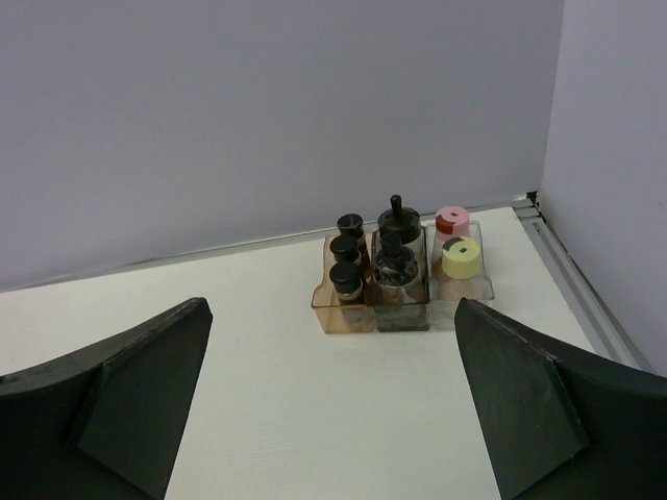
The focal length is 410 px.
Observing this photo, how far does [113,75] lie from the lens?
1.980 feet

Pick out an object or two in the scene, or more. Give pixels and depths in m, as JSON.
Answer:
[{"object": "wall", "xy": [261, 115], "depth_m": 0.650}, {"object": "jars", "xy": [345, 279], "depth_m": 0.536}, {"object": "tray", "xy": [344, 319], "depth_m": 0.577}, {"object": "table", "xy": [302, 417], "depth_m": 0.514}]

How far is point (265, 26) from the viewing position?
56.0 centimetres

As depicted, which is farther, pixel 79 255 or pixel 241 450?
pixel 79 255

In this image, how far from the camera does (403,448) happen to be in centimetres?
46.0

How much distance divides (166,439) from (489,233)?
663 millimetres

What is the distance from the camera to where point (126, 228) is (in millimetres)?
812

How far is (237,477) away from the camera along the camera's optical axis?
1.559 ft

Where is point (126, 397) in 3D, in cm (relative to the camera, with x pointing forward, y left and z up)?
(9.2, 4.6, -3.4)

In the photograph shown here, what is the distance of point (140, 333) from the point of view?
0.345ft

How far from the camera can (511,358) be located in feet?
0.329

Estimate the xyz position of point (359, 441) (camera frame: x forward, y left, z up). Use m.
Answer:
(0.477, -0.034, -0.225)

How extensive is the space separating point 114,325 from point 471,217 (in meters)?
0.662

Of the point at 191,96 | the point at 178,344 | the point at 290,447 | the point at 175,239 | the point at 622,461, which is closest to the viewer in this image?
the point at 622,461

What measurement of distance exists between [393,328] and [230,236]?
1.341 feet

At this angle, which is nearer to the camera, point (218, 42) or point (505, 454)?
point (505, 454)

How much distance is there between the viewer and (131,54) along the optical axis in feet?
1.911

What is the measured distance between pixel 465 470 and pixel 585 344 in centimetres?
22.4
